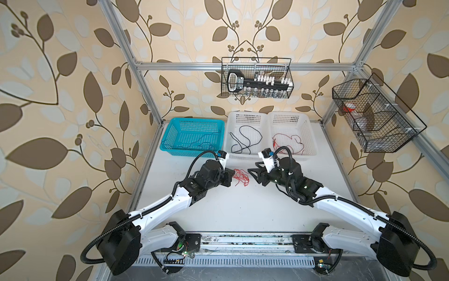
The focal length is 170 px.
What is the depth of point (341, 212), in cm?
48.8
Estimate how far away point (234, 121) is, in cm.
117.1
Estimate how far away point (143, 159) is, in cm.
107.4
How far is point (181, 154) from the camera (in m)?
1.016
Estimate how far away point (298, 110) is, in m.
1.184
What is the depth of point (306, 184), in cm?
59.5
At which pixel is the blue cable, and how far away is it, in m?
(201, 143), 1.098 m
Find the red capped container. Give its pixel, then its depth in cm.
(349, 107), 81.8 cm
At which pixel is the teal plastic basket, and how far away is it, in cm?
(192, 137), 113.7 cm
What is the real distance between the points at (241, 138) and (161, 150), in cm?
49.2
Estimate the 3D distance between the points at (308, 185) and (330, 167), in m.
0.497
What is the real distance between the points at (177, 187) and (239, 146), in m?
0.574
